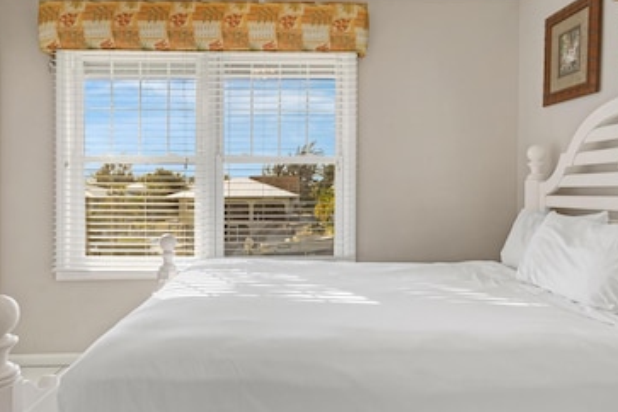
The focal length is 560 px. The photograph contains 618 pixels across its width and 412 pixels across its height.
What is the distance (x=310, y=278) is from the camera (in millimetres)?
2416

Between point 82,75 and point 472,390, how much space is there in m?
3.09

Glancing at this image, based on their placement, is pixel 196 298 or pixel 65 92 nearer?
pixel 196 298

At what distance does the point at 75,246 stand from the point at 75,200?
29 centimetres

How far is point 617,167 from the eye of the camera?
2683 millimetres

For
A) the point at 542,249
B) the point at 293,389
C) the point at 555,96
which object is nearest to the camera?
the point at 293,389

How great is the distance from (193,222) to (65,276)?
87 cm

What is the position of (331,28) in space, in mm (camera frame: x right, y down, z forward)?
(132, -1089, 3443)

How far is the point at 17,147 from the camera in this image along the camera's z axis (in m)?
3.46

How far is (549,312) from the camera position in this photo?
1.80 meters

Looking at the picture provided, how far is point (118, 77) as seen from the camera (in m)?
3.51

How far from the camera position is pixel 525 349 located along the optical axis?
4.69 feet

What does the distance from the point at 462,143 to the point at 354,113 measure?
716mm

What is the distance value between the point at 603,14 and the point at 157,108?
8.27ft

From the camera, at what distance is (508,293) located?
2.15 m

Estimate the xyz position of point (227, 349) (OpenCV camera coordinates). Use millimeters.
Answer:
(-203, 355, 1378)

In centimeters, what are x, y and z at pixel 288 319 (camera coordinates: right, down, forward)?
(-6, 33, 164)

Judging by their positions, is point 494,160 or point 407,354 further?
point 494,160

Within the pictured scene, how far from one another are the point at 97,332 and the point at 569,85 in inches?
122

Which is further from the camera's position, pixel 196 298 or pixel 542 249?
pixel 542 249

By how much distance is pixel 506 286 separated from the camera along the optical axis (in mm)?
2300

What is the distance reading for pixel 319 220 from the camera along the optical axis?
3.63 meters

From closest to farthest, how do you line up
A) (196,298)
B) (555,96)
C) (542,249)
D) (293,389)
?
(293,389) < (196,298) < (542,249) < (555,96)
